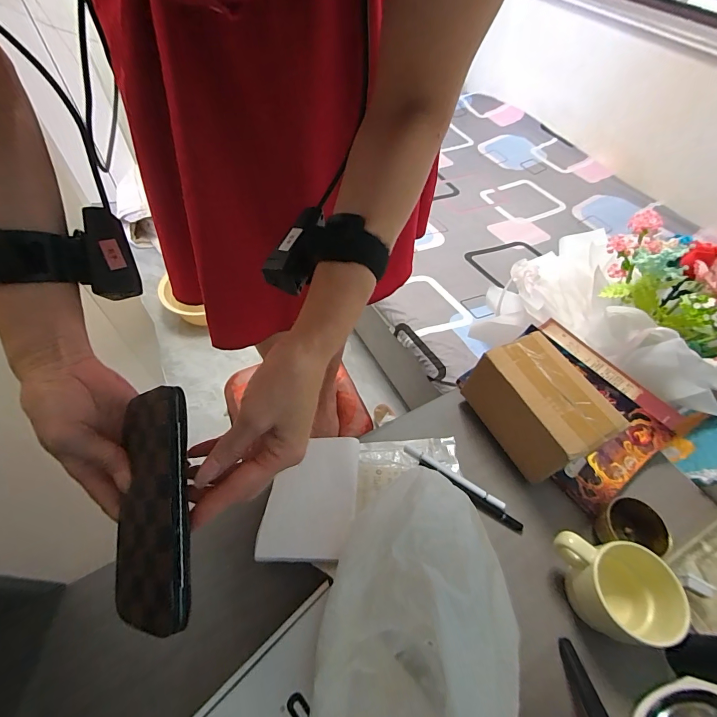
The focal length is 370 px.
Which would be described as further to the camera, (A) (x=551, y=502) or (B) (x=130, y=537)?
(A) (x=551, y=502)

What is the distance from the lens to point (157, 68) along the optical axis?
33.0cm

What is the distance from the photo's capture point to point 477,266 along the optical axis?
1.348 m

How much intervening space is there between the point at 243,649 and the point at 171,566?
0.217 metres

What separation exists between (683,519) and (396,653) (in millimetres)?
404

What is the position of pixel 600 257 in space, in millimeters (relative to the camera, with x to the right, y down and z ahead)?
(516, -216, 780)

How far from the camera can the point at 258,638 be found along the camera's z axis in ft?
1.227

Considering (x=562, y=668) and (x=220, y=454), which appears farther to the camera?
(x=562, y=668)

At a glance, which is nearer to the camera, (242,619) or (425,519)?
(425,519)

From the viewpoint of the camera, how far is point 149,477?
0.249 meters

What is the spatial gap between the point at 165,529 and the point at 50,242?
0.744 feet

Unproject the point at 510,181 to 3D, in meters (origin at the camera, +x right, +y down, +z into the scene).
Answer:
(0.690, -0.806, 1.663)

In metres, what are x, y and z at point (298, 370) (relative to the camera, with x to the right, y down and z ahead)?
(-0.038, 0.008, 0.232)

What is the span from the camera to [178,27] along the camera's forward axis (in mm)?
301

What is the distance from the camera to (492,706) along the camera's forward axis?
0.812 feet

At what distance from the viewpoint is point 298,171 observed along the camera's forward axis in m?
0.406

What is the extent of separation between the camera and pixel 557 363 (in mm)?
443

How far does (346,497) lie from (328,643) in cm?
14.3

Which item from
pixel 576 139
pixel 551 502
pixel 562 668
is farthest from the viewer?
pixel 576 139

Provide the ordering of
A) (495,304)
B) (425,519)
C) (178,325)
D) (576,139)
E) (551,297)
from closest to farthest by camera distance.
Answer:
(425,519) < (551,297) < (495,304) < (178,325) < (576,139)

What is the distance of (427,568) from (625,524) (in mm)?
319

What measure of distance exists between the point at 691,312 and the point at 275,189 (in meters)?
0.638

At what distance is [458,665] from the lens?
23.9 centimetres
